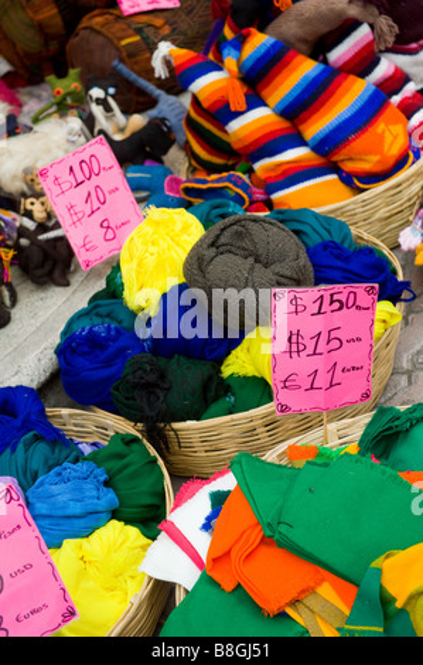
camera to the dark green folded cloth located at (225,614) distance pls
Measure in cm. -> approximately 139.2 centimeters
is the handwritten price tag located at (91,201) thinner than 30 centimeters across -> yes
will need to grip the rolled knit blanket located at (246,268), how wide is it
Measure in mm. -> approximately 190 millimeters
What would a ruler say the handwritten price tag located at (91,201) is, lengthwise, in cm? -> approximately 20.5 centimeters
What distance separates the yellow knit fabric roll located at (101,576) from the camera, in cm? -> approximately 157.2 centimeters
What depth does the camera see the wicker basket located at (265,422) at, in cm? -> approximately 174.1 centimeters
